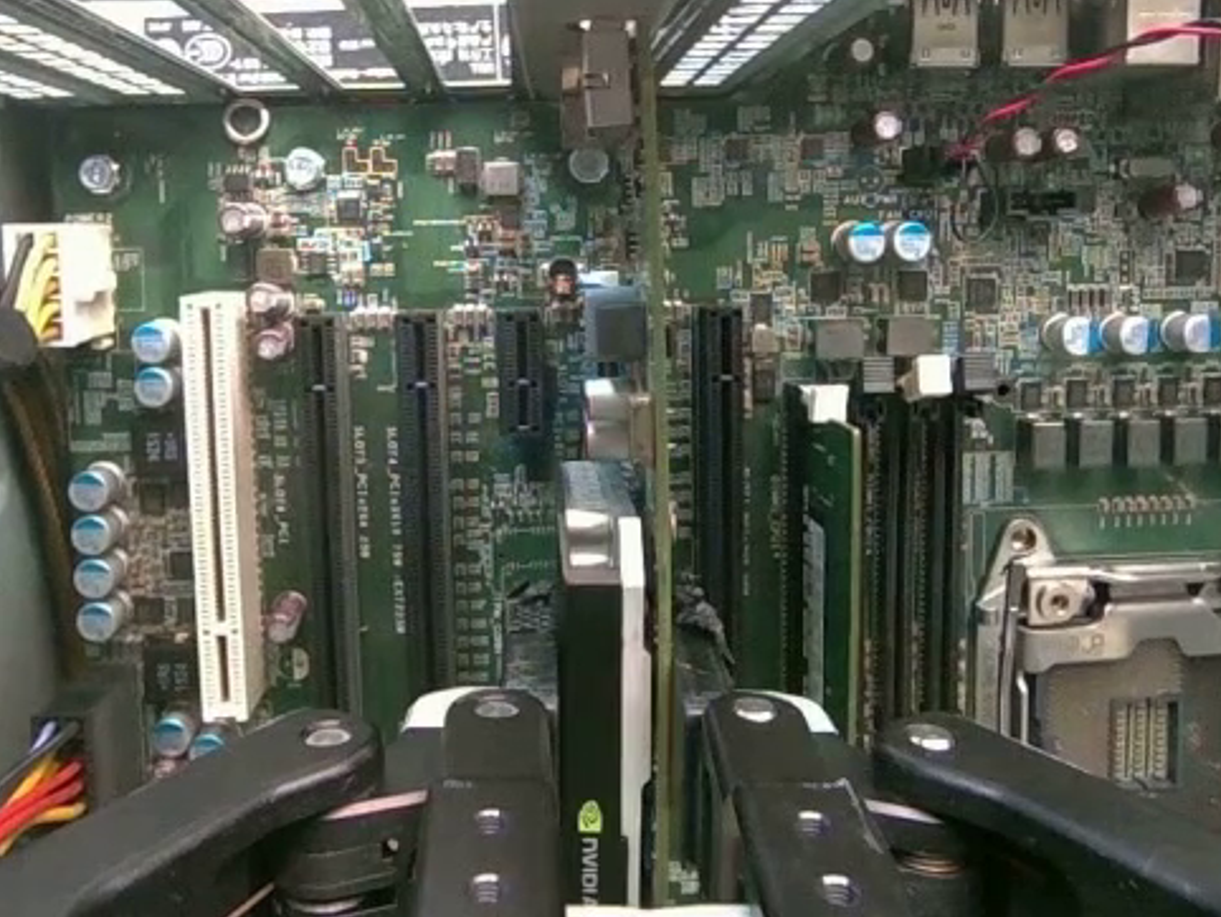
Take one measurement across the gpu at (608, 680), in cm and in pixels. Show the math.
Physical size ≈ 1.2 cm
Opposite edges: (559, 682), (650, 680)
Apparent size = √((650 − 559)² + (682 − 680)²) = 91 px
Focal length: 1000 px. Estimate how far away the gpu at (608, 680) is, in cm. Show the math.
Depth = focal length × physical size / apparent size = 1000 × 1.2 / 91 = 13.2 cm
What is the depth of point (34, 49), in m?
0.14
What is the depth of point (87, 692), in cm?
19.6
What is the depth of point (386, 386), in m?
0.21
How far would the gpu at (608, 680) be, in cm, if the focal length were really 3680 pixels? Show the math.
Depth = focal length × physical size / apparent size = 3680 × 1.2 / 91 = 48.5 cm
